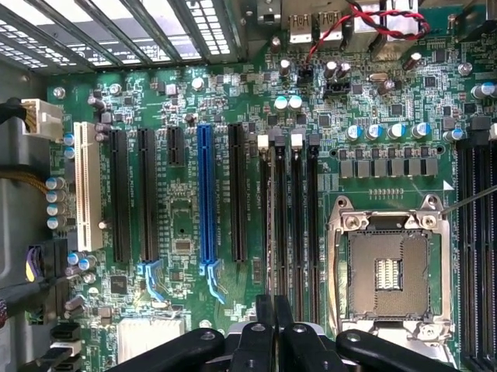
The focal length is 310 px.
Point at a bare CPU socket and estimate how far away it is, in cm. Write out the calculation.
Pixel: (388, 271)
Edge pixels: (388, 231), (388, 318)
Size in the image = 318 - 231 = 87 px
Physical size ≈ 5.7 cm
Depth = focal length * physical size / size in the image = 310 * 5.7 / 87 = 20.3 cm
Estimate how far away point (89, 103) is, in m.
0.204
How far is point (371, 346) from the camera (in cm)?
8.9
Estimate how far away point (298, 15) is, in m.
0.183
